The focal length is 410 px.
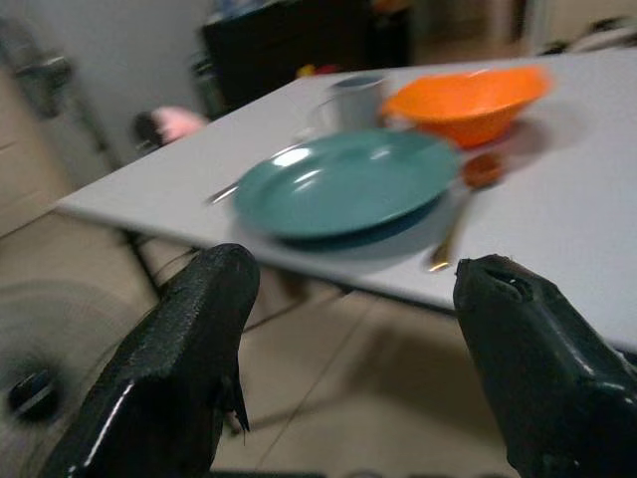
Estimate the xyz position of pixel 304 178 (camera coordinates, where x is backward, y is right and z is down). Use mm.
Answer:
(-481, -21, -73)

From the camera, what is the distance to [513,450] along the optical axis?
73 mm

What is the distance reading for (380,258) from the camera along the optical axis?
35.3 cm

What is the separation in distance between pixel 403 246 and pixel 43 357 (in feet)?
2.604

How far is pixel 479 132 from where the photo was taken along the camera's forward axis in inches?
18.03

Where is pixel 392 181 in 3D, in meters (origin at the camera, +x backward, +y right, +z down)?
(-0.429, 0.075, -0.062)

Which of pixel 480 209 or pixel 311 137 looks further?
pixel 311 137

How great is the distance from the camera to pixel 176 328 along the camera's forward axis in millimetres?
65

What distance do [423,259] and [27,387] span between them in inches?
31.84

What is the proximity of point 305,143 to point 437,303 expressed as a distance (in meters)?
0.289

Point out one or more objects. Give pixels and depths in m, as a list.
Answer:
- fork (220, 196): 0.533 m
- plate (343, 182): 0.461 m

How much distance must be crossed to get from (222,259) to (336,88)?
0.500 meters

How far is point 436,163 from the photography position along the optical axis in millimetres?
407

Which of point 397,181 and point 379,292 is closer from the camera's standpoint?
point 379,292

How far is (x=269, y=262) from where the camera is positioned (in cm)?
38.5

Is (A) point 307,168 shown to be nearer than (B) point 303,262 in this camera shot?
No

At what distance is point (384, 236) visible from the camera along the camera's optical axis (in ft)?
1.235

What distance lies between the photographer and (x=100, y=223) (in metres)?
0.598
